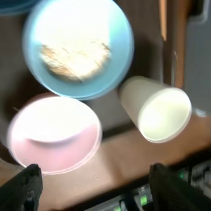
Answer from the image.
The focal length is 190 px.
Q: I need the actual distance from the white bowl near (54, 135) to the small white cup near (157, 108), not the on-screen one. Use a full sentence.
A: The estimated distance from the small white cup near (157, 108) to the white bowl near (54, 135) is 159 mm.
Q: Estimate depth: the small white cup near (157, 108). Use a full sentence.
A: The photo places the small white cup near (157, 108) at a depth of 278 mm.
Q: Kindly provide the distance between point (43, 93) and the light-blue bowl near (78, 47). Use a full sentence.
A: The distance separating point (43, 93) and the light-blue bowl near (78, 47) is roughly 81 mm.
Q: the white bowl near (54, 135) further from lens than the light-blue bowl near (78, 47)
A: Yes.
